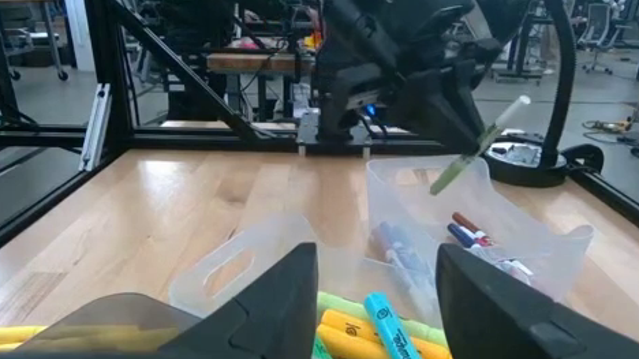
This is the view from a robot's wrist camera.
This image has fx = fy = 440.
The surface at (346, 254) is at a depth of 45.0 centimetres.
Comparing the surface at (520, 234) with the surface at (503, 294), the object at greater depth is the surface at (520, 234).
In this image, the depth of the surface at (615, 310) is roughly 37.8 centimetres.
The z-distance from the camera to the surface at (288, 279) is 8.5 centimetres.
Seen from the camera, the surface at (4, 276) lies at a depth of 41.8 centimetres.
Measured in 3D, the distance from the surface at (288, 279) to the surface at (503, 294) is 3.9 centimetres.
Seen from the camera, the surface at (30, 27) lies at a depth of 404.5 centimetres.
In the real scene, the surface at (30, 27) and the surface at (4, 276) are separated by 451.4 centimetres, point to point.
